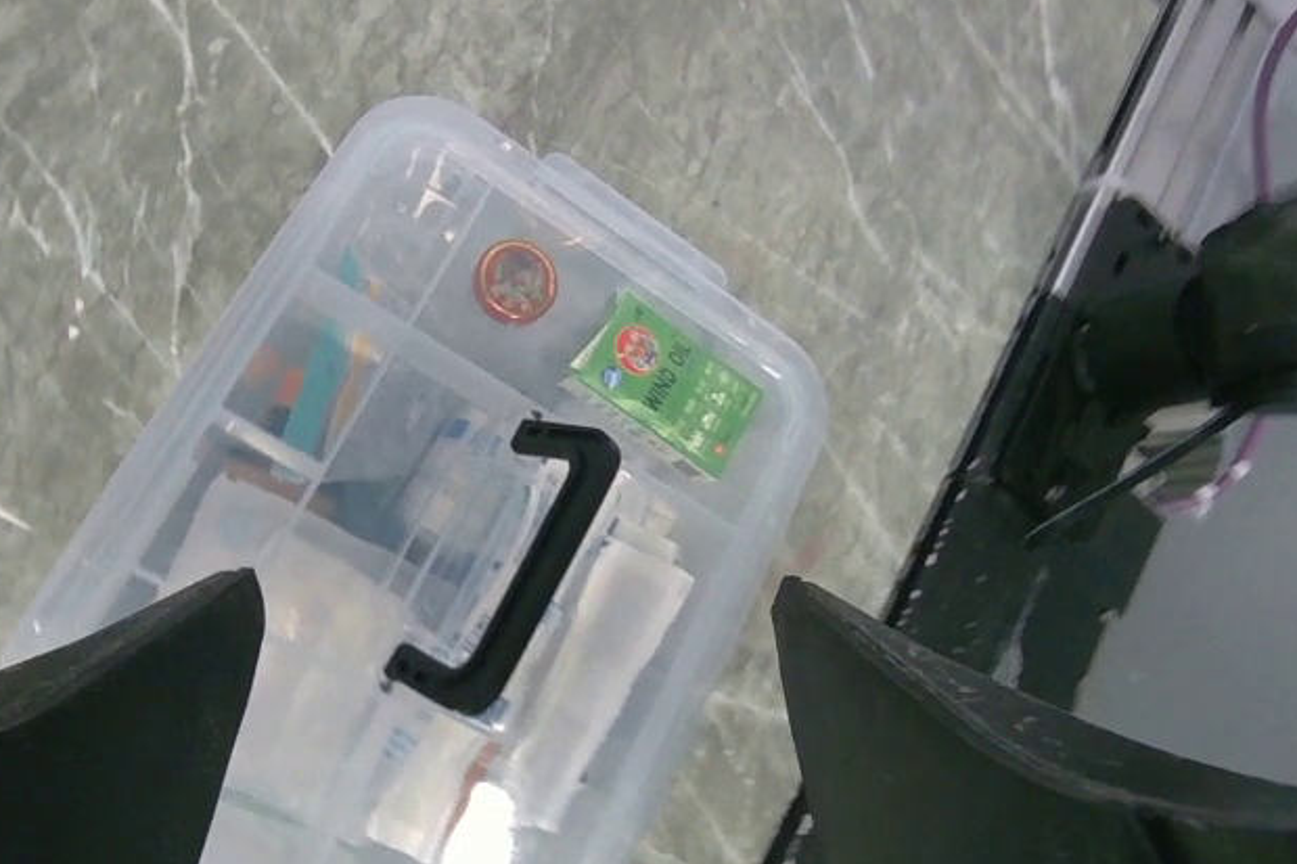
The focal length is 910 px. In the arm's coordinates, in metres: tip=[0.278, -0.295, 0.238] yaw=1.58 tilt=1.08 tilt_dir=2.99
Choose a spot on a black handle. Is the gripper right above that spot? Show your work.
Black handle: at (465, 689)
Going straight down, the gripper lands at: (422, 614)
Error right in the picture ~ 0.007 m
Error up in the picture ~ -0.018 m
Picture right, in the arm's axes = (cos(yaw), sin(yaw)) = (cos(1.58), sin(1.58)) = (-0.009, 1.000)
Picture up, in the arm's axes = (-sin(yaw), cos(yaw)) = (-1.000, -0.009)
Move = error right * picture right + error up * picture up = 0.007 * (-0.009, 1.000) + (-0.018) * (-1.000, -0.009) = (0.018, 0.007) m
Target = tip + move = (0.278, -0.295) + (0.018, 0.007) = (0.296, -0.288) m
Distance to move = sqrt(0.018**2 + 0.007**2) = 0.019 m
Lined up (within 0.02 m)? 0.019 < 0.02, so yes
